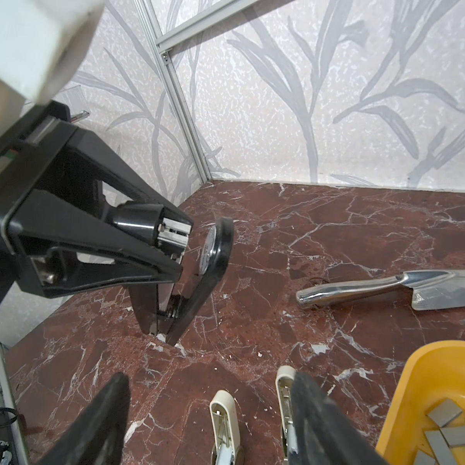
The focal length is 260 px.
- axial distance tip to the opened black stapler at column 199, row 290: 0.06 meters
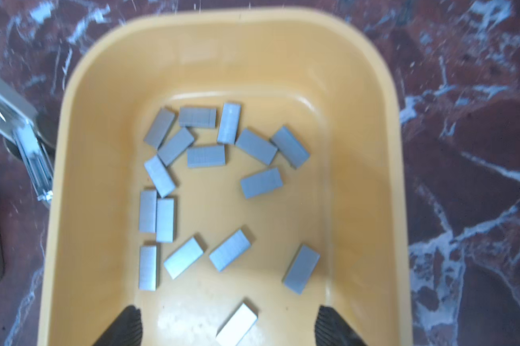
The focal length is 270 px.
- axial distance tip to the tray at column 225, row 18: 0.09 meters
